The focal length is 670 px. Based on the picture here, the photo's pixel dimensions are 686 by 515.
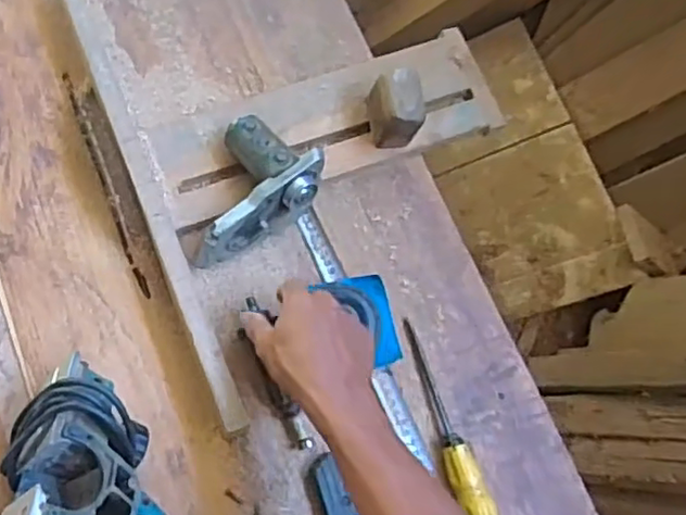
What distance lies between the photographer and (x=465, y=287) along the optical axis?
2.438 feet

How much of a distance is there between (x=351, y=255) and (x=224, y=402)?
0.211 metres

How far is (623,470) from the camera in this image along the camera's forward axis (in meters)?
1.122

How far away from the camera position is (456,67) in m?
0.799

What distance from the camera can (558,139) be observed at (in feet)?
4.577

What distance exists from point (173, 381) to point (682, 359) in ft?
2.669

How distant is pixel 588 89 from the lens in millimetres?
1430

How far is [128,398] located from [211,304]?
0.121m

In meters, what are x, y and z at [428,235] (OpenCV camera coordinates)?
(0.082, -0.024, 0.748)

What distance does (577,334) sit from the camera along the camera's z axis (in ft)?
4.463

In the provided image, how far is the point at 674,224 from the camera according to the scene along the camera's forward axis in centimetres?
139.8

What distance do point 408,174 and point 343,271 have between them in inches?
5.31

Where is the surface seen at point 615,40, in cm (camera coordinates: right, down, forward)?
(49.9, -41.6, 142.3)

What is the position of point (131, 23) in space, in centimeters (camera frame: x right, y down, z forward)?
(-24.5, -27.2, 74.0)

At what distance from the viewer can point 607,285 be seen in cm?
133.5

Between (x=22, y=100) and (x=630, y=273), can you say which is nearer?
(x=22, y=100)

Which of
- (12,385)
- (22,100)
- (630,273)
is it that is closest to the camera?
(12,385)

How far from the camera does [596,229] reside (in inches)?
52.62

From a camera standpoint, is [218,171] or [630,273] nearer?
[218,171]

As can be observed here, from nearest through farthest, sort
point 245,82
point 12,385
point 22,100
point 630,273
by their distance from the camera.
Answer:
point 12,385, point 22,100, point 245,82, point 630,273

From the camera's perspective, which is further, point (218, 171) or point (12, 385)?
point (218, 171)

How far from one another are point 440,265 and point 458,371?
0.363 ft

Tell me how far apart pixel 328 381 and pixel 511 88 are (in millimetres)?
1059
